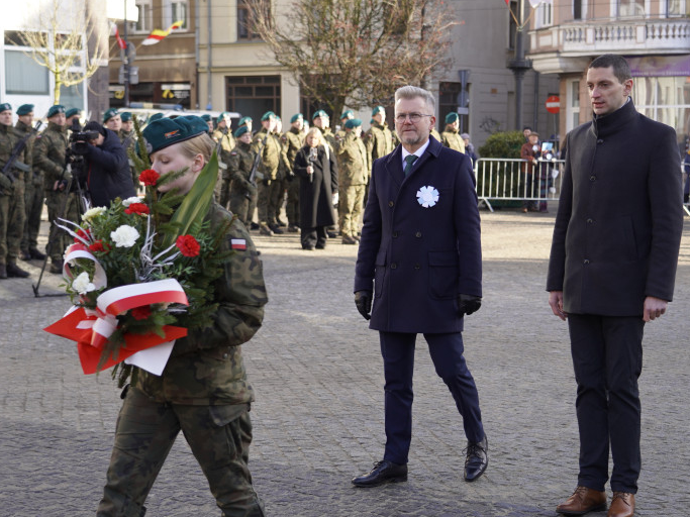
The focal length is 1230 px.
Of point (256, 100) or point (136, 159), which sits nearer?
point (136, 159)

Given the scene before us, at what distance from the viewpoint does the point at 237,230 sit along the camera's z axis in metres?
4.35

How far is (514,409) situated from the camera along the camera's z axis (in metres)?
8.05

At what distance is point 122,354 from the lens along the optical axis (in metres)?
4.06

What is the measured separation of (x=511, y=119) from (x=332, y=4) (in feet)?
56.8

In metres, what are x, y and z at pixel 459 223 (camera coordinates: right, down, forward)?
(0.58, -0.18, 6.27)

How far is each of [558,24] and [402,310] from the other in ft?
128

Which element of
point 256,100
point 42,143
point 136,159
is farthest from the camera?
point 256,100

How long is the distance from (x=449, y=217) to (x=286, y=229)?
57.4 ft

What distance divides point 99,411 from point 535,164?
2348cm

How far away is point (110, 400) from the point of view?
843cm

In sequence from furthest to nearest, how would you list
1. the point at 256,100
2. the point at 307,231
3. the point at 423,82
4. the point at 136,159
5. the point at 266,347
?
the point at 256,100 → the point at 423,82 → the point at 307,231 → the point at 266,347 → the point at 136,159

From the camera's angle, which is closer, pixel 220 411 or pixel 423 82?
pixel 220 411

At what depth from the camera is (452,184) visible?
20.6 ft

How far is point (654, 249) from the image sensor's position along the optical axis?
553 cm

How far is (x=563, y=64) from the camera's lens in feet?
143

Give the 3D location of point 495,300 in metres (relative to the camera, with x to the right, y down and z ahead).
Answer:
(1.69, 0.47, 13.77)

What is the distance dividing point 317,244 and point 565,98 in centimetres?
2718

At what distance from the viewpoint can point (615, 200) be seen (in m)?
5.64

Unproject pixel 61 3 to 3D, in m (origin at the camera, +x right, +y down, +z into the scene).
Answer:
(-7.65, -6.88, 33.50)

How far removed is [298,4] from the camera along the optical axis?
36.7 meters

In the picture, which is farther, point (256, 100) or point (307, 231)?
point (256, 100)

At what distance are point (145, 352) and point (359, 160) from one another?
16.9 metres
